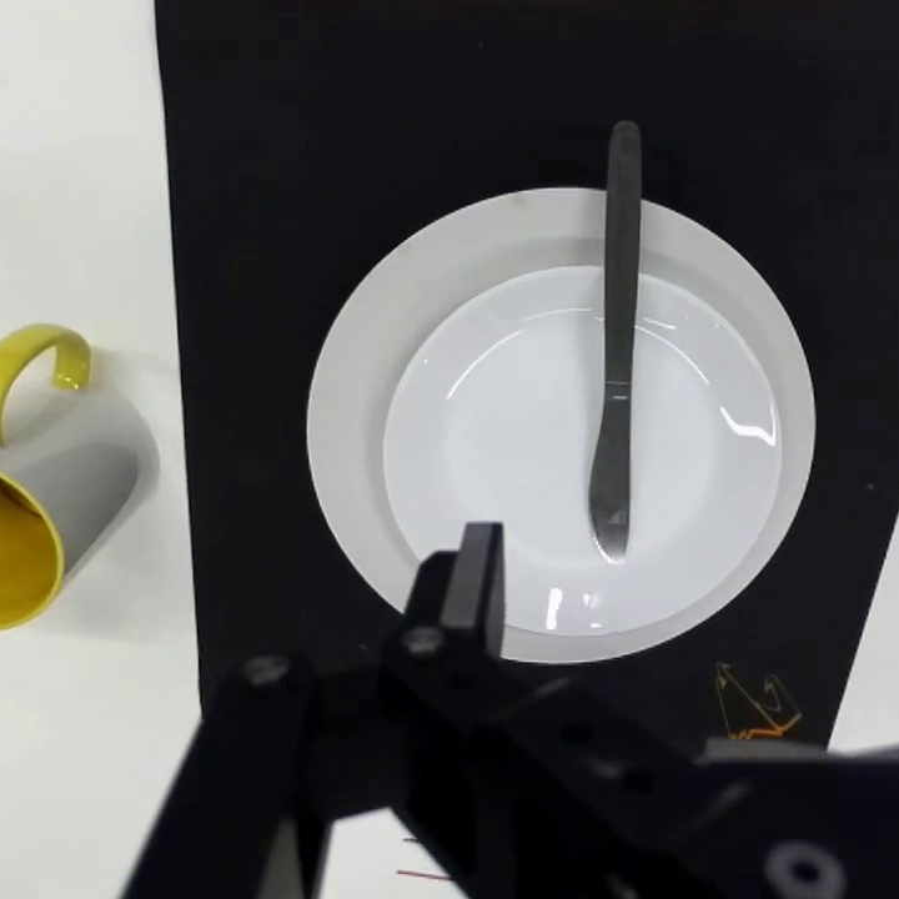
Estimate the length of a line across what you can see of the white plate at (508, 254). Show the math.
True size ~ 23.0 cm
Edge pixels: (336, 320), (788, 523)
Apparent size = sqrt((788 - 336)**2 + (523 - 320)**2) = 495 px
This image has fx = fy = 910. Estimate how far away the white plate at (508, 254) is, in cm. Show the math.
Distance from the camera = focal length * true size / apparent size = 910 * 23.0 / 495 = 42.3 cm
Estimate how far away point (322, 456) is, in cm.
42.0
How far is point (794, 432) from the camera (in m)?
0.423
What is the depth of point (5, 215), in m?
0.392
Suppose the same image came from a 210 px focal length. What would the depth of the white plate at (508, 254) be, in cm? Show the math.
Distance from the camera = focal length * true size / apparent size = 210 * 23.0 / 495 = 9.8 cm
